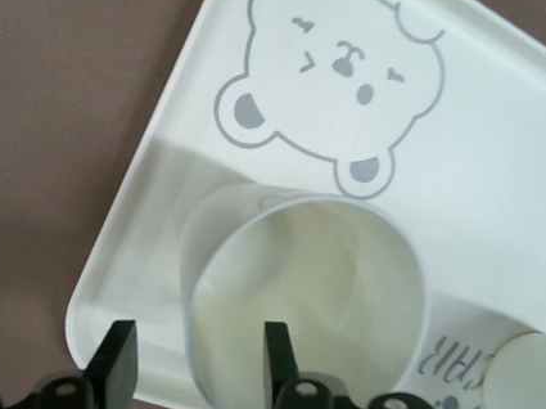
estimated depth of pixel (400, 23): 0.227 m.
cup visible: True.
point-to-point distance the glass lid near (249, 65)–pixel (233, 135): Not in view.
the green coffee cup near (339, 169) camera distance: Not found.
